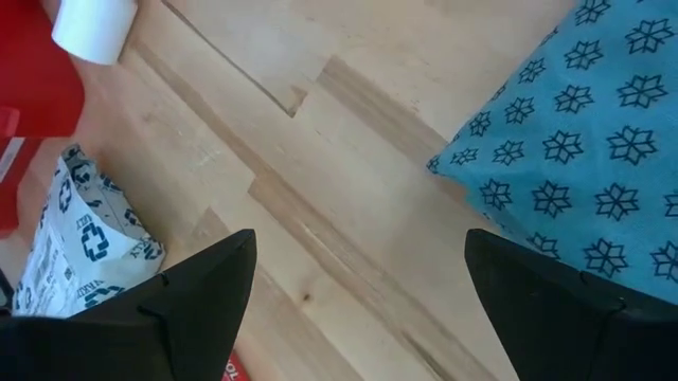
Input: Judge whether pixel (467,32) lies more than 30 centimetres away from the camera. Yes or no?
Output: no
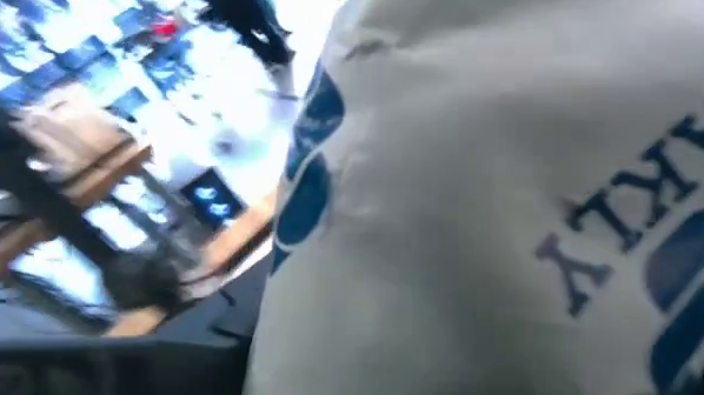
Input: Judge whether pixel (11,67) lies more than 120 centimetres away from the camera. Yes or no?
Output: yes
